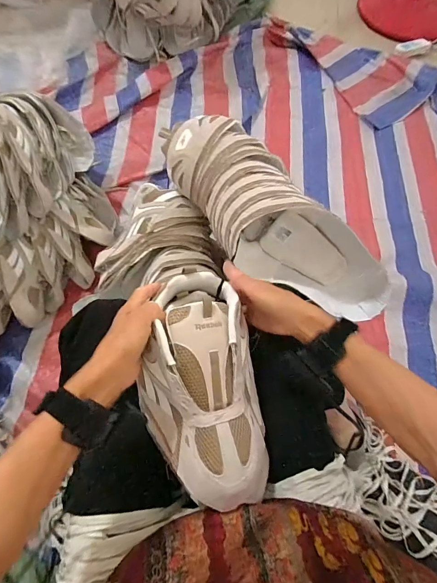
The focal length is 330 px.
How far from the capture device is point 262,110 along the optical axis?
3.294ft

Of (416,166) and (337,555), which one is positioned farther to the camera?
(416,166)

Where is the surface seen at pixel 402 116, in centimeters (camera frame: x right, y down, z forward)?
(58.4, -55.9, 99.4)

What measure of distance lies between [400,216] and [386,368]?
2.304ft

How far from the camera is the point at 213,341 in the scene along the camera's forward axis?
1.210 feet

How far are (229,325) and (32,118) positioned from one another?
629 mm

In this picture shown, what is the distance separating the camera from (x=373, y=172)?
934 mm

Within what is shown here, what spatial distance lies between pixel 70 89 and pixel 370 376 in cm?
113.0

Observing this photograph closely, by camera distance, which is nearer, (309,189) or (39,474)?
(39,474)

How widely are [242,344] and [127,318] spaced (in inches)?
5.65

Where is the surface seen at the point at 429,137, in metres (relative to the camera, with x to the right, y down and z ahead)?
(0.666, -0.489, 0.993)

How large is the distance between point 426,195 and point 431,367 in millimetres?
503

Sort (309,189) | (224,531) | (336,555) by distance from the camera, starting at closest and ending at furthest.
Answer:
(336,555)
(224,531)
(309,189)

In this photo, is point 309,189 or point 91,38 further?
point 91,38

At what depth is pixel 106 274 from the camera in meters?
0.612

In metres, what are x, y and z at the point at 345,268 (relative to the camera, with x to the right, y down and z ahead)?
(0.201, -0.038, 0.516)

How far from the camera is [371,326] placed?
2.597ft

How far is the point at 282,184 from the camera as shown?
1.585 ft

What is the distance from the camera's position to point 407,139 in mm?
994

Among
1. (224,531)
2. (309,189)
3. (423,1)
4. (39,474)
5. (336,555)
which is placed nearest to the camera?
(39,474)

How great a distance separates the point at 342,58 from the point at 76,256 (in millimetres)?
1055

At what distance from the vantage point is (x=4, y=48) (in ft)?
3.313

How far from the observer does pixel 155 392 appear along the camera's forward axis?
38.8 cm
